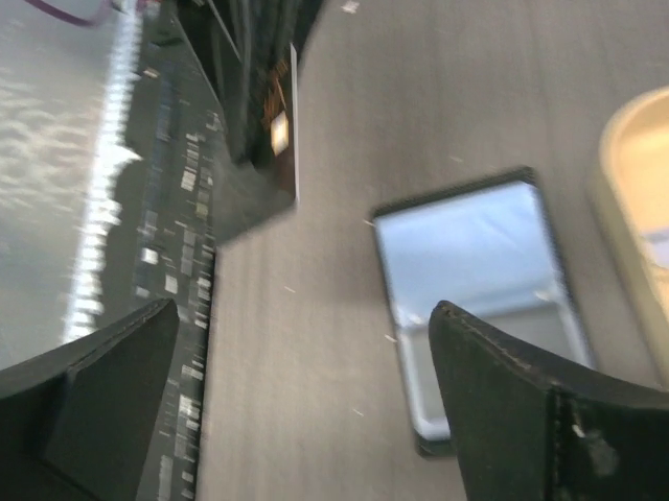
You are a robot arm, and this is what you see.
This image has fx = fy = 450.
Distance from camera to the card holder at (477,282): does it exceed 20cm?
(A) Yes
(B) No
A
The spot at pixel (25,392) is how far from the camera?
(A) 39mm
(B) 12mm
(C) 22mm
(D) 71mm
D
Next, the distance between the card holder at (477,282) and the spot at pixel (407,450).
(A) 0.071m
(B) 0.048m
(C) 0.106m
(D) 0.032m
C
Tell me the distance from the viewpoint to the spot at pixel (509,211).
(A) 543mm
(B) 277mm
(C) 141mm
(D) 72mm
B
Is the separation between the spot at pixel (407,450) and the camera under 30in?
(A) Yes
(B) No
A
